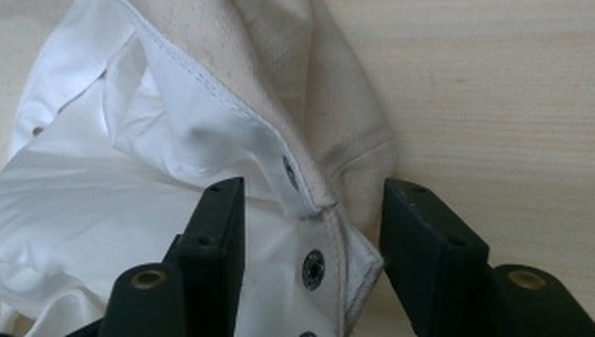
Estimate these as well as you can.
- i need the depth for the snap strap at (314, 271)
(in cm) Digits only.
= 8.2
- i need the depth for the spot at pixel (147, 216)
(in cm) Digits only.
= 14.9
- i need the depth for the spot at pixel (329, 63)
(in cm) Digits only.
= 16.5
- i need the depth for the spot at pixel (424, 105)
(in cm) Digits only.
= 16.5
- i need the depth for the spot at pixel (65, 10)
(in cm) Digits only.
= 21.3
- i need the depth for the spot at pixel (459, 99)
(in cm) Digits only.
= 16.1
